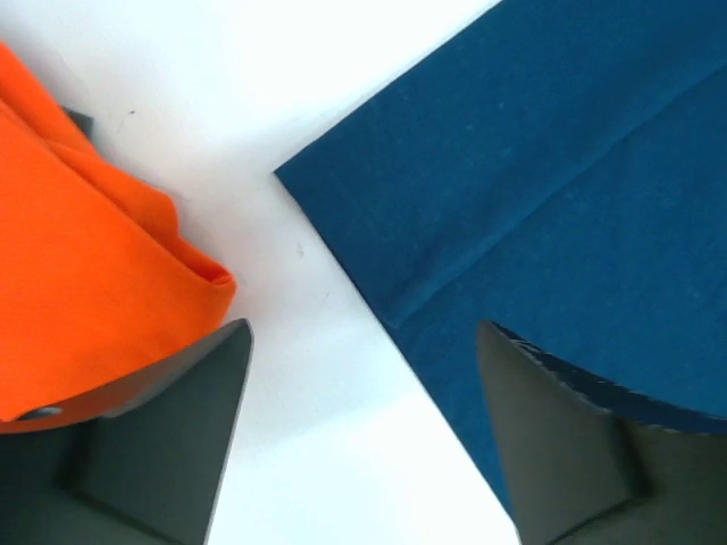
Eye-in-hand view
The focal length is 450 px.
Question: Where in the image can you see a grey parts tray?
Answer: no grey parts tray in view

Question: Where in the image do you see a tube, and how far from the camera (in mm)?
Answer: not in frame

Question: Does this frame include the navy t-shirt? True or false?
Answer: true

